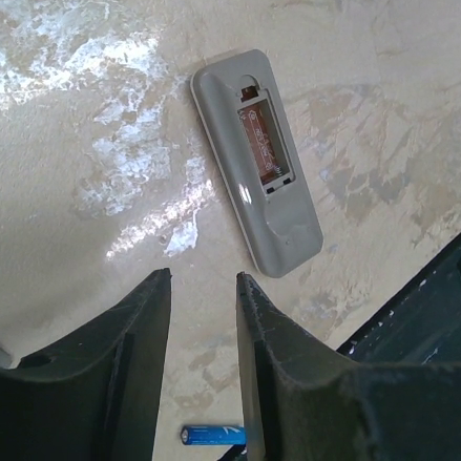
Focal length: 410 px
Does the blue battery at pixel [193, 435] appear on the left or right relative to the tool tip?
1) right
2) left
2
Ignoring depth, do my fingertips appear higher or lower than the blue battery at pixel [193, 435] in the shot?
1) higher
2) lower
1
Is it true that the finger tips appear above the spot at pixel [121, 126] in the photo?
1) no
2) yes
1
